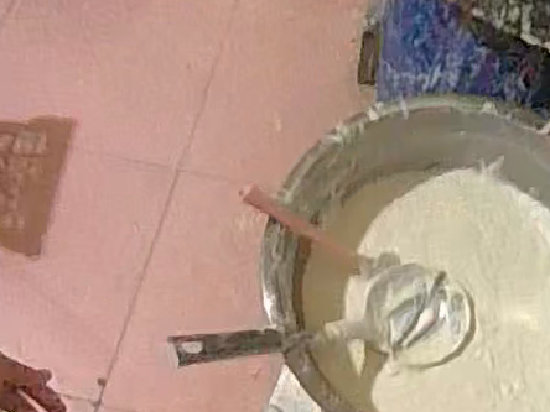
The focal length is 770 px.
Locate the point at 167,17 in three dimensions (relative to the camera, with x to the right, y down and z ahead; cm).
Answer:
(-25.6, -44.9, 189.5)

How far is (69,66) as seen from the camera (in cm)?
191.2

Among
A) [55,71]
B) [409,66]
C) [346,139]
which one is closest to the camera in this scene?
[346,139]

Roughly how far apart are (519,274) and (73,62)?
1376 millimetres

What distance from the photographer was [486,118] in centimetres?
84.0

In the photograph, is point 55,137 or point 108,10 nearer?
point 55,137

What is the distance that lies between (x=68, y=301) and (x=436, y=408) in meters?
0.96

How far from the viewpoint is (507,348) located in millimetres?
813

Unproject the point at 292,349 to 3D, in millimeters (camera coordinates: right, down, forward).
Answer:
(17, 134, 710)

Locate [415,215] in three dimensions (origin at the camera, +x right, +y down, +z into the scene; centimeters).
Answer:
(16.2, 1.2, 88.2)

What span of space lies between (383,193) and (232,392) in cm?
67.4

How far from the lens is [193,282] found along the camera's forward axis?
1530 millimetres

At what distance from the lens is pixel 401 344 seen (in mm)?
817

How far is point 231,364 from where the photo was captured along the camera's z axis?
143.6 cm

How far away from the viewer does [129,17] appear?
192.7 centimetres

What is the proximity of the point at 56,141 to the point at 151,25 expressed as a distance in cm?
42.3

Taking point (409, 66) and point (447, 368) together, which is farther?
point (409, 66)

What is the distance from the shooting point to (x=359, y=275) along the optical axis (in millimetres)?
845

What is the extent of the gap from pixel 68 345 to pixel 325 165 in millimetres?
837

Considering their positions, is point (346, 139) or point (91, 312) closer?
point (346, 139)

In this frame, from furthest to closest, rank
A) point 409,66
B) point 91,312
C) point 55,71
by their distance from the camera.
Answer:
point 55,71 > point 91,312 > point 409,66

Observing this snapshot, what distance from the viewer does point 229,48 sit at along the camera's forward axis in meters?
1.83

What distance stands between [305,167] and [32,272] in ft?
3.08
